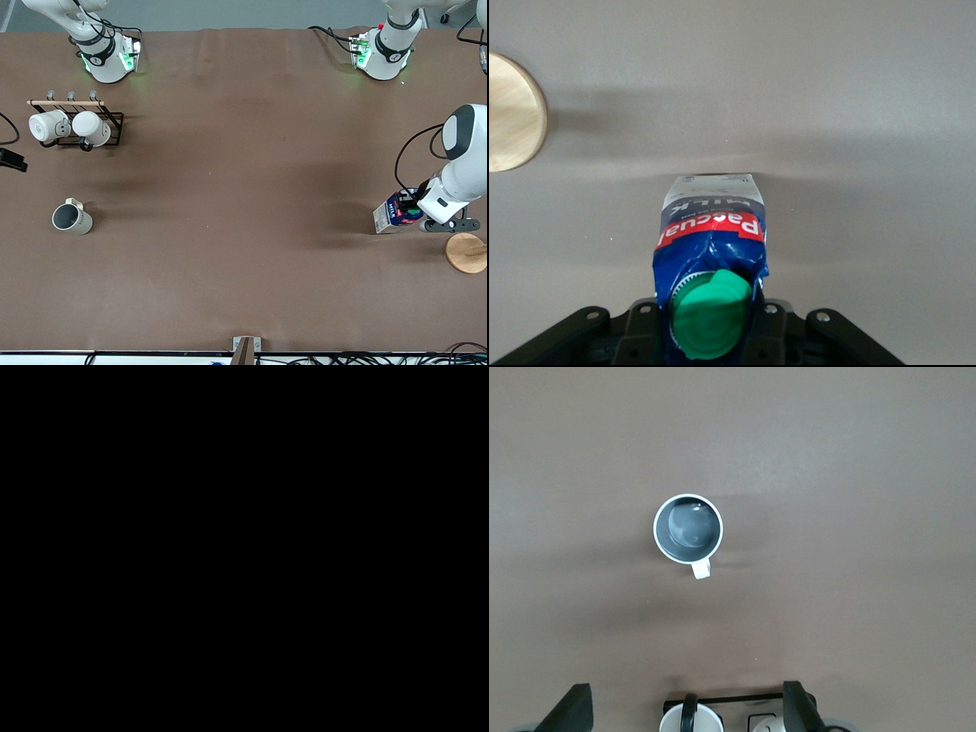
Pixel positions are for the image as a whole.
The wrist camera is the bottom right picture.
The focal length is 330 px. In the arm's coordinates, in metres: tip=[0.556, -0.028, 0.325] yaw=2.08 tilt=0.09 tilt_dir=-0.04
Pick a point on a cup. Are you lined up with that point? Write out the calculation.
Cup: pixel (689, 527)
Spot straight below the gripper: (708, 577)
Error right in the picture ~ -0.029 m
Error up in the picture ~ 0.060 m
Picture right, in the arm's axes = (cos(yaw), sin(yaw)) = (cos(2.08), sin(2.08)) = (-0.487, 0.873)
Picture up, in the arm's axes = (-sin(yaw), cos(yaw)) = (-0.873, -0.487)
Move = error right * picture right + error up * picture up = -0.029 * (-0.487, 0.873) + 0.060 * (-0.873, -0.487) = (-0.038, -0.055) m
Goal = tip + move = (0.556, -0.028) + (-0.038, -0.055) = (0.518, -0.083) m
Distance to move = sqrt((-0.038)**2 + (-0.055)**2) = 0.067 m
Lined up (within 0.02 m)? 0.067 >= 0.02, so no
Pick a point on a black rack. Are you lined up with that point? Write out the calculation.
Black rack: pixel (724, 702)
Spot straight below the gripper: (708, 577)
Error right in the picture ~ 0.022 m
Error up in the picture ~ -0.228 m
Picture right, in the arm's axes = (cos(yaw), sin(yaw)) = (cos(2.08), sin(2.08)) = (-0.487, 0.873)
Picture up, in the arm's axes = (-sin(yaw), cos(yaw)) = (-0.873, -0.487)
Move = error right * picture right + error up * picture up = 0.022 * (-0.487, 0.873) + (-0.228) * (-0.873, -0.487) = (0.188, 0.130) m
Goal = tip + move = (0.556, -0.028) + (0.188, 0.130) = (0.744, 0.102) m
Distance to move = sqrt(0.188**2 + 0.130**2) = 0.229 m
Lined up (within 0.02 m)? 0.229 >= 0.02, so no
